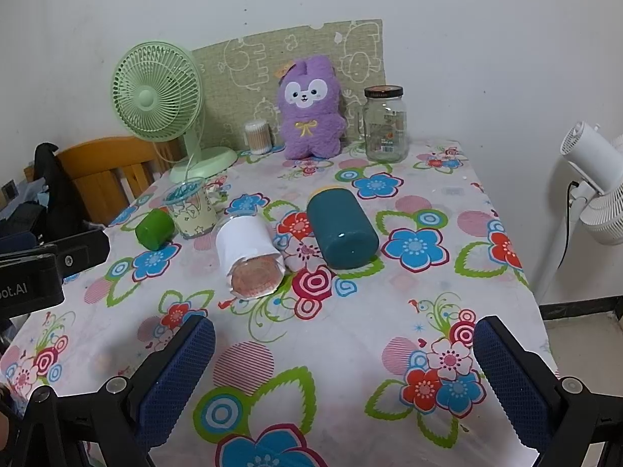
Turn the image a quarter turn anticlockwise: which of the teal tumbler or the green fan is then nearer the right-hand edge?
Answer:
the teal tumbler
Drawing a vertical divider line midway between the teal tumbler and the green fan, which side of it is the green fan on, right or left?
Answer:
left
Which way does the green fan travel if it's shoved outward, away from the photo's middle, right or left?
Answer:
left
